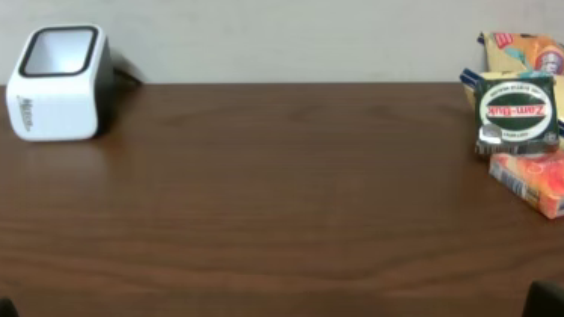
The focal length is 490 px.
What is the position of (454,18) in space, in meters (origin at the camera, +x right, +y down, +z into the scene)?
(0.200, -0.162, 0.575)

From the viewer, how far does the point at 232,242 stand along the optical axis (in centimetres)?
36.6

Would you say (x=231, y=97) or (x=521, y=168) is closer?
(x=521, y=168)

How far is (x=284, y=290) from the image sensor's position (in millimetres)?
327

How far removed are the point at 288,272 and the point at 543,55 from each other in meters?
0.394

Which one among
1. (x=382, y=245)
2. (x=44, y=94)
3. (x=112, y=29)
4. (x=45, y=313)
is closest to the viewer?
(x=45, y=313)

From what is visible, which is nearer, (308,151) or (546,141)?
(546,141)

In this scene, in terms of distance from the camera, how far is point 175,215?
395 mm

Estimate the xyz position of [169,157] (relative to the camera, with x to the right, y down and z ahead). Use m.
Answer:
(-0.109, -0.001, 0.471)

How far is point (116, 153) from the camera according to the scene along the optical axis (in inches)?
18.80

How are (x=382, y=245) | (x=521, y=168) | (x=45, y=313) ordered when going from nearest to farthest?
(x=45, y=313)
(x=382, y=245)
(x=521, y=168)

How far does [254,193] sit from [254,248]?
0.224 feet

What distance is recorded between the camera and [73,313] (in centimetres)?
30.8

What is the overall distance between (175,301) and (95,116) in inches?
9.51

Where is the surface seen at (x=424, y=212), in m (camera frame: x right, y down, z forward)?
(0.114, 0.043, 0.398)

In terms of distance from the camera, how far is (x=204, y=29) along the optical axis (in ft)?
1.902

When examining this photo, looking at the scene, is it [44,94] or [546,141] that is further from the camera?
[44,94]

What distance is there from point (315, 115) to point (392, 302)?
27.0 centimetres

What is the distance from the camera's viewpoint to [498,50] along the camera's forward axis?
566 mm

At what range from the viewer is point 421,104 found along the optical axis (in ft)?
1.858

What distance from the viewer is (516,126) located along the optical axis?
42.0cm

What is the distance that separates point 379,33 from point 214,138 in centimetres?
23.8

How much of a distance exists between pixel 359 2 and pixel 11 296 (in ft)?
1.491
